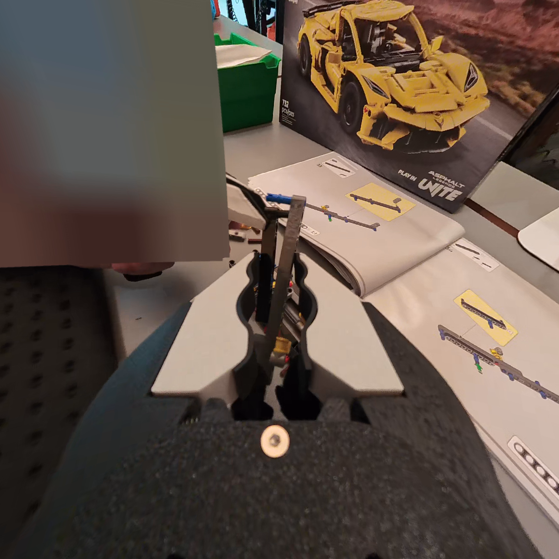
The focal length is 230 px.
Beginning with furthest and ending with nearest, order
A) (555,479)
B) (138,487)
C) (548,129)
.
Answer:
(548,129) → (555,479) → (138,487)

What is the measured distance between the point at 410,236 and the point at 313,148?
0.265 meters

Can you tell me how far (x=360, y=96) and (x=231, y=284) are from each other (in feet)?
1.314

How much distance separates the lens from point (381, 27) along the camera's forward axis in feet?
0.968

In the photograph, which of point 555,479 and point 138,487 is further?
point 555,479

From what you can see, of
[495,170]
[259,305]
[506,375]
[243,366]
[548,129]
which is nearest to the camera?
[243,366]

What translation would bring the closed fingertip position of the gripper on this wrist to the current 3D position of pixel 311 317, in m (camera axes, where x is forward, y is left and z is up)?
(-0.060, -0.014, -0.030)

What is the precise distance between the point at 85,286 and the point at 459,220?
48.3cm

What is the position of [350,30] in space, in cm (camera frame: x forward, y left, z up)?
(32.0, -9.8, 34.0)

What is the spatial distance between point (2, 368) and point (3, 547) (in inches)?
4.68

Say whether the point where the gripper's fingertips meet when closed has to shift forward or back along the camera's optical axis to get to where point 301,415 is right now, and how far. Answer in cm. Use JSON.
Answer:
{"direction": "forward", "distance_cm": 4.3}

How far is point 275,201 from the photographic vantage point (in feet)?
0.452

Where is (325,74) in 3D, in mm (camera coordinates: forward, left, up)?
(375, -74, 327)

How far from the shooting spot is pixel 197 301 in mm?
95

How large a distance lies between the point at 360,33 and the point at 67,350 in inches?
19.60

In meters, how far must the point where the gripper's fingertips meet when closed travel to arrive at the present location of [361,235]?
0.184

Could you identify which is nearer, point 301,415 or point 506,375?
point 301,415

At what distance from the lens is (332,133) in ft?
1.385

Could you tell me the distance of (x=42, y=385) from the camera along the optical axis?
184 mm

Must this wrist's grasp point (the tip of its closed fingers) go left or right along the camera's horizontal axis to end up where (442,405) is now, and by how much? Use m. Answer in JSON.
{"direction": "right", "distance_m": 0.042}

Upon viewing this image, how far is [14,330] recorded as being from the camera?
20.8cm

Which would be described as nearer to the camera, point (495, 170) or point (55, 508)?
point (55, 508)

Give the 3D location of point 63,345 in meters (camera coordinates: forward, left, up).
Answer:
(0.202, 0.186, -0.057)

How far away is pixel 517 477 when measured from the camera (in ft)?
0.573

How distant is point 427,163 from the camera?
1.107 feet

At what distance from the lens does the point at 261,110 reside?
46.9cm

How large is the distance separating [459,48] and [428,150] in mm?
102
